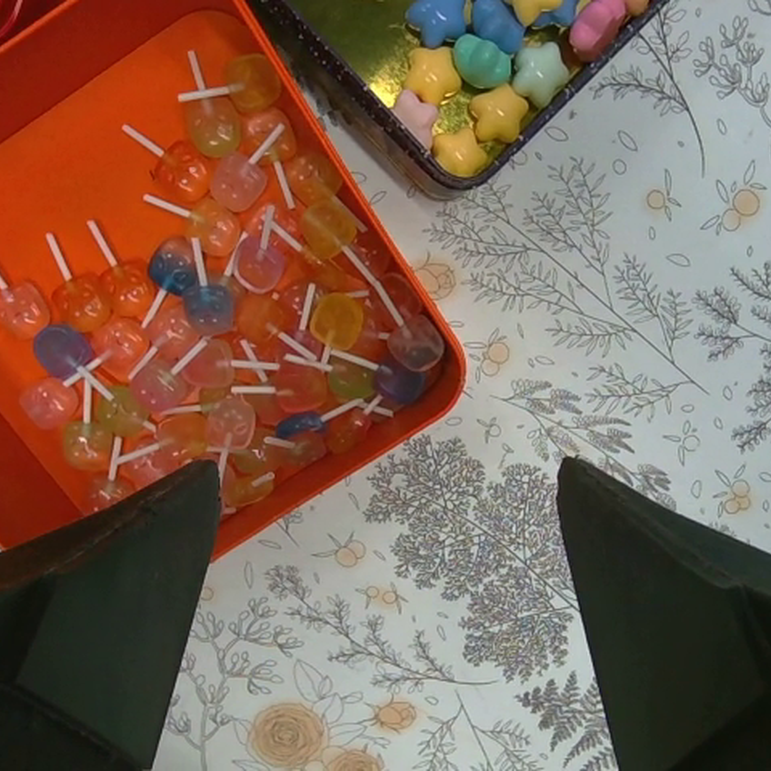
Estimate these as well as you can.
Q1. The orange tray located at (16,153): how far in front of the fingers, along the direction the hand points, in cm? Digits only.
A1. 15.8

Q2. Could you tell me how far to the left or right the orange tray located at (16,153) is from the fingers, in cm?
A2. left by 15.5

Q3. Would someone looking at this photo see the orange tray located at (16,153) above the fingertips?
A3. yes

